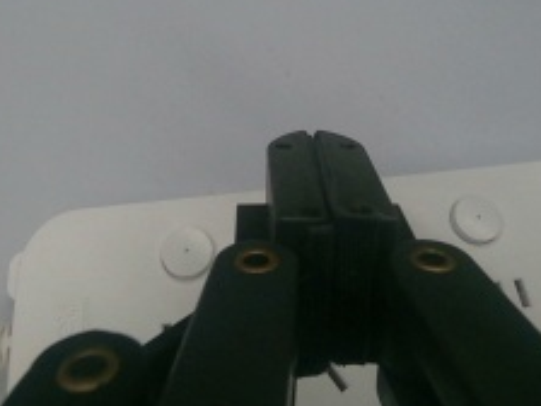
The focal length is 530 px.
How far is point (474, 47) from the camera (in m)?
0.225
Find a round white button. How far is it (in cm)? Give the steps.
Position in the image: (476, 218)
Endpoints: (452, 219), (501, 219)
Size in pixels = 501 - 452 = 49 px
True size ≈ 1.4 cm
Depth = focal length * true size / size in pixels = 530 * 1.4 / 49 = 15.1 cm
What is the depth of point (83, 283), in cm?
14.2
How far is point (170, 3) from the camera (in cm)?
23.2
